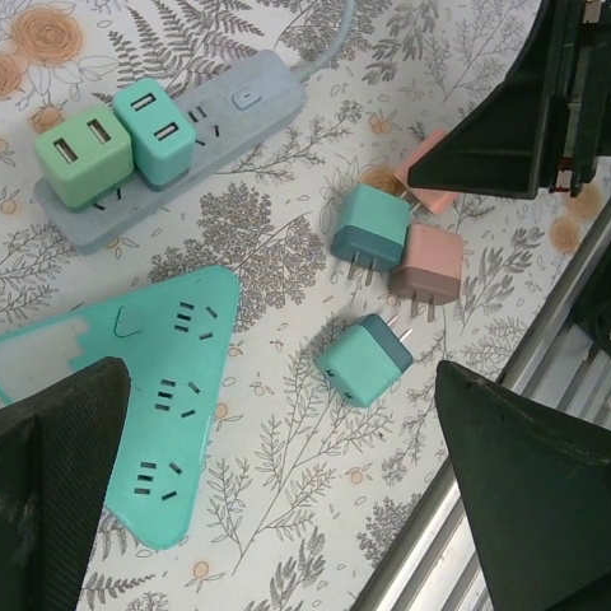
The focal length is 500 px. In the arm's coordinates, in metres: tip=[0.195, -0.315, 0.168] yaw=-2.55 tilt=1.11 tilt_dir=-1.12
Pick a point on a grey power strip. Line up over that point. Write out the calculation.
Grey power strip: at (242, 108)
Where the gripper would land: (217, 390)
Error right in the image ≈ 0.009 m
Error up in the image ≈ 0.169 m
Image right, in the arm's axes = (cos(yaw), sin(yaw)) = (cos(-2.55), sin(-2.55)) = (-0.830, -0.558)
Image up, in the arm's axes = (-sin(yaw), cos(yaw)) = (0.558, -0.830)
Move = error right × image right + error up × image up = 0.009 × (-0.830, -0.558) + 0.169 × (0.558, -0.830) = (0.087, -0.145) m
New position = tip + move = (0.195, -0.315) + (0.087, -0.145) = (0.282, -0.460) m
Length of the move = √(0.087² + (-0.145)²) = 0.169 m
Lined up to begin with (within 0.02 m)? 0.169 ≥ 0.02, so no
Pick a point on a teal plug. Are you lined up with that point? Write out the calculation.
Teal plug: at (163, 127)
Where the gripper would land: (217, 390)
Error right in the image ≈ -0.037 m
Error up in the image ≈ 0.122 m
Image right, in the arm's axes = (cos(yaw), sin(yaw)) = (cos(-2.55), sin(-2.55)) = (-0.830, -0.558)
Image up, in the arm's axes = (-sin(yaw), cos(yaw)) = (0.558, -0.830)
Move = error right × image right + error up × image up = -0.037 × (-0.830, -0.558) + 0.122 × (0.558, -0.830) = (0.099, -0.081) m
New position = tip + move = (0.195, -0.315) + (0.099, -0.081) = (0.294, -0.396) m
Length of the move = √(0.099² + (-0.081)²) = 0.128 m
Lined up (within 0.02 m)? 0.128 ≥ 0.02, so no
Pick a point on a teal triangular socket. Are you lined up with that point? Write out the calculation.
Teal triangular socket: at (147, 395)
Where the gripper would land: (217, 390)
Error right in the image ≈ -0.037 m
Error up in the image ≈ -0.004 m
Image right, in the arm's axes = (cos(yaw), sin(yaw)) = (cos(-2.55), sin(-2.55)) = (-0.830, -0.558)
Image up, in the arm's axes = (-sin(yaw), cos(yaw)) = (0.558, -0.830)
Move = error right × image right + error up × image up = -0.037 × (-0.830, -0.558) + (-0.004) × (0.558, -0.830) = (0.028, 0.024) m
New position = tip + move = (0.195, -0.315) + (0.028, 0.024) = (0.223, -0.291) m
Length of the move = √(0.028² + 0.024²) = 0.037 m
Lined up (within 0.02 m)? 0.037 ≥ 0.02, so no
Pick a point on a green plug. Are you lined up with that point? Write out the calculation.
Green plug: at (83, 153)
Where the gripper would land: (217, 390)
Error right in the image ≈ -0.073 m
Error up in the image ≈ 0.103 m
Image right, in the arm's axes = (cos(yaw), sin(yaw)) = (cos(-2.55), sin(-2.55)) = (-0.830, -0.558)
Image up, in the arm's axes = (-sin(yaw), cos(yaw)) = (0.558, -0.830)
Move = error right × image right + error up × image up = -0.073 × (-0.830, -0.558) + 0.103 × (0.558, -0.830) = (0.118, -0.045) m
New position = tip + move = (0.195, -0.315) + (0.118, -0.045) = (0.313, -0.360) m
Length of the move = √(0.118² + (-0.045)²) = 0.126 m
Lined up (within 0.02 m)? 0.126 ≥ 0.02, so no
